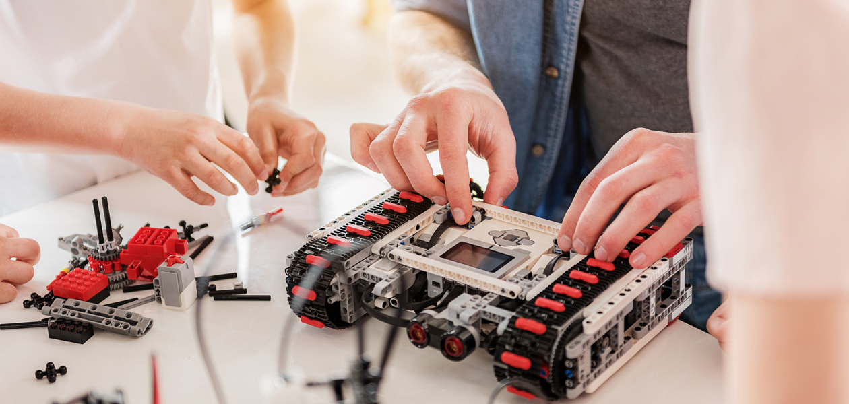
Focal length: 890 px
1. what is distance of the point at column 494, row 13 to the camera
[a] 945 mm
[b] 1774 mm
a
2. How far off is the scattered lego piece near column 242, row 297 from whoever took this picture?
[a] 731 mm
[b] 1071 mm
a
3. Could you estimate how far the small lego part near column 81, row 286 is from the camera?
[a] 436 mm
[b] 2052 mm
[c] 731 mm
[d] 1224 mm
c
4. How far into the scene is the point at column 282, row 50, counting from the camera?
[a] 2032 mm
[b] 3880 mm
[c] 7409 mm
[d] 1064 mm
d
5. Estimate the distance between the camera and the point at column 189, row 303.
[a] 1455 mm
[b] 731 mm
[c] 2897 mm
b
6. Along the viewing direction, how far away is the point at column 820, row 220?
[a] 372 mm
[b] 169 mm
a
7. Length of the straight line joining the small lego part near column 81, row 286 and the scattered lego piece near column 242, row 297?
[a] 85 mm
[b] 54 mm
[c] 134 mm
c
